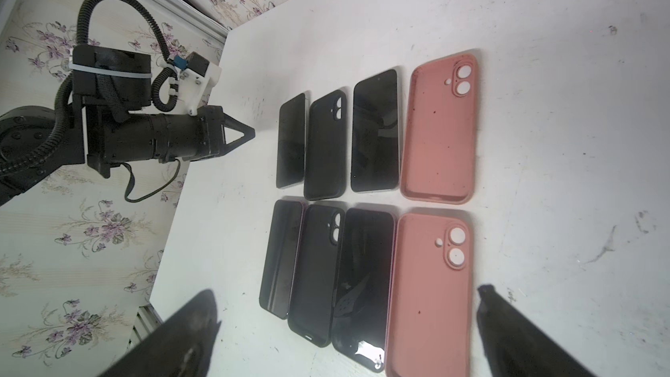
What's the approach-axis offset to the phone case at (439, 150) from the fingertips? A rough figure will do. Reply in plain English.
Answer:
The forward offset of the phone case at (439, 150) from the gripper's fingertips along the gripper's axis is 0.20 meters.
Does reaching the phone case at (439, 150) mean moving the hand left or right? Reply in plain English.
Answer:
For alignment with the phone case at (439, 150), the direction of travel is right.
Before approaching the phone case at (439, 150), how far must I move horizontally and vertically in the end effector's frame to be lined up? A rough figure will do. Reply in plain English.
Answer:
Aligning the claw with the phone case at (439, 150) in the tool frame takes 0.10 meters to the right and 0.04 meters down.
